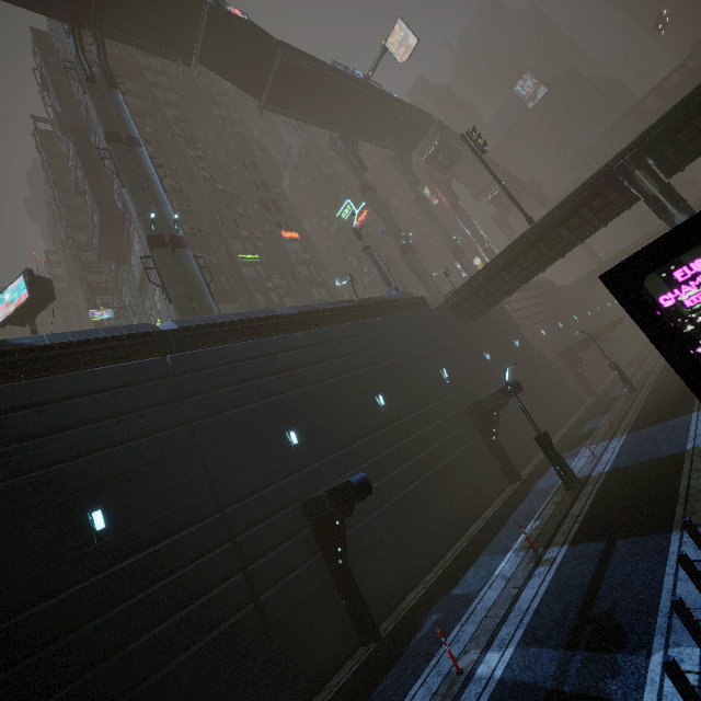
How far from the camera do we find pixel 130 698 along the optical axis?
838cm

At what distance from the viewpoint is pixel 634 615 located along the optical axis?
7219 mm

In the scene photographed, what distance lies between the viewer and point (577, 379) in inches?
1273

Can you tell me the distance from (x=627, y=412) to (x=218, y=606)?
2410cm

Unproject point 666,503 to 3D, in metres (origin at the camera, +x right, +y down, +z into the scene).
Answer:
(9.33, 4.51, 10.35)

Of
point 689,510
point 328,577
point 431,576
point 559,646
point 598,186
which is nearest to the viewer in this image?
point 559,646

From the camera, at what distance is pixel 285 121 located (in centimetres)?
5084

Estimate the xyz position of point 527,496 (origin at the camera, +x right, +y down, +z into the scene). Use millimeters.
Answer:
(8461, 6994, 16766)

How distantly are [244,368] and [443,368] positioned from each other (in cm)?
1274

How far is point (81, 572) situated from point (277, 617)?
560 cm

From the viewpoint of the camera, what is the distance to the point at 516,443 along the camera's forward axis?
22.7 meters

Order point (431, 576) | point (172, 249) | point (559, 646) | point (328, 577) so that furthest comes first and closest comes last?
1. point (172, 249)
2. point (431, 576)
3. point (328, 577)
4. point (559, 646)

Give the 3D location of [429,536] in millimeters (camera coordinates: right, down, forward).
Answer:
(3506, 8198, 15477)

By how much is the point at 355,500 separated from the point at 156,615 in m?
6.04

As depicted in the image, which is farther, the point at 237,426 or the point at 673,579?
the point at 237,426

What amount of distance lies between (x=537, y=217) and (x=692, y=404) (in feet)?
182

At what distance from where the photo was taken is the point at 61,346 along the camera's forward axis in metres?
11.9

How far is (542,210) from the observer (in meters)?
61.7

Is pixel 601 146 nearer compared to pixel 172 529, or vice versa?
pixel 172 529

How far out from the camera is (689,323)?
5074 millimetres

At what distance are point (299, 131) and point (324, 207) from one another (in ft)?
38.5

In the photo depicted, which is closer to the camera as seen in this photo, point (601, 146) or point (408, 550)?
point (408, 550)

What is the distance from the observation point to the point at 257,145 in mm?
45344
